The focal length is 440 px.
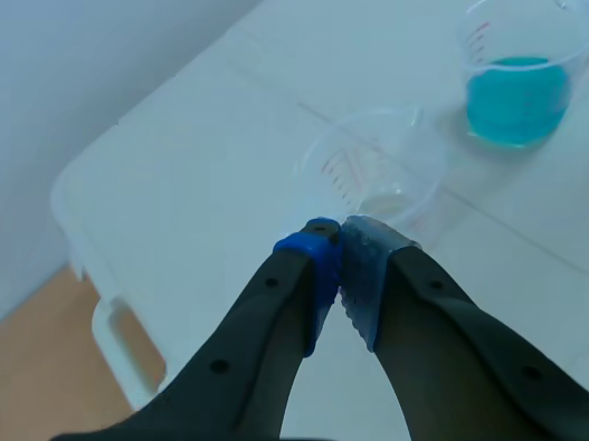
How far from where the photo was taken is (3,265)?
0.70m

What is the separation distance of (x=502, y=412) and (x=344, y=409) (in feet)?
0.80

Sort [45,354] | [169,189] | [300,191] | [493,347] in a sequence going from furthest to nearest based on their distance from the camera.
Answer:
1. [45,354]
2. [169,189]
3. [300,191]
4. [493,347]

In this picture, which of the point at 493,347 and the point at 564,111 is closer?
the point at 493,347

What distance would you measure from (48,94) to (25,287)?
335 millimetres

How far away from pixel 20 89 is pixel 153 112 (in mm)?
217

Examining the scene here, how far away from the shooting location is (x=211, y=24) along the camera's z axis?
727 millimetres

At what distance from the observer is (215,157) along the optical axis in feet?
1.49

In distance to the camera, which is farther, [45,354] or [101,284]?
[45,354]

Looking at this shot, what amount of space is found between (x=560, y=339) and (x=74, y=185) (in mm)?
494

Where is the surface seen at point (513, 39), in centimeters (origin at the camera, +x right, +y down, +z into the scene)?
(18.1, -15.0, 35.8)

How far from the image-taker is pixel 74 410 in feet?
1.99

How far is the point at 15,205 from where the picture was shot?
666mm

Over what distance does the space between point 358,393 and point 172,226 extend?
235 mm

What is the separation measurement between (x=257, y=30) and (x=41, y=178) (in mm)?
400

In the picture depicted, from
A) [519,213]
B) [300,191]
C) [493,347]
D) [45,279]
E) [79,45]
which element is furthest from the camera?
[45,279]

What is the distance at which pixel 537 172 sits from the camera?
0.33m

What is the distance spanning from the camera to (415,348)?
0.298ft

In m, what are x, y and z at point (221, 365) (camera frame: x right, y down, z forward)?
(-0.012, 0.024, 0.072)

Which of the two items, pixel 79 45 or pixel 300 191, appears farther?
pixel 79 45

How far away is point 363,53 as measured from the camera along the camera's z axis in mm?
471

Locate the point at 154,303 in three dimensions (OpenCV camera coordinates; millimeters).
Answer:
(-121, 72, 381)

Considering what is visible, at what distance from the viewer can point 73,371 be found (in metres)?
0.64
